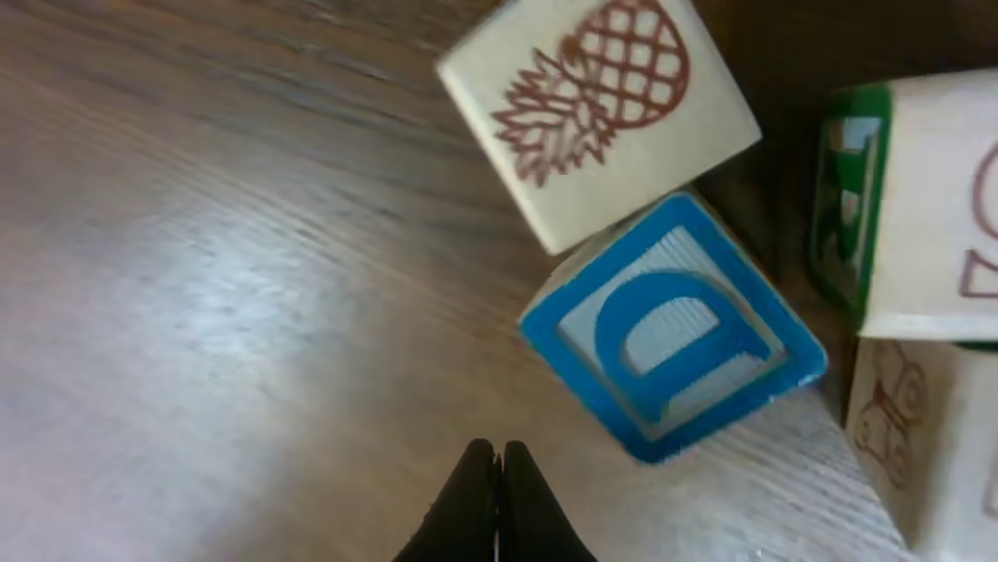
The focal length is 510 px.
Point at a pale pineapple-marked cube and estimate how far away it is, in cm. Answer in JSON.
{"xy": [590, 83], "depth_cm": 6.4}
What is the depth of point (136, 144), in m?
0.13
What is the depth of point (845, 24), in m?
0.08
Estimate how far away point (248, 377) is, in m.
0.14
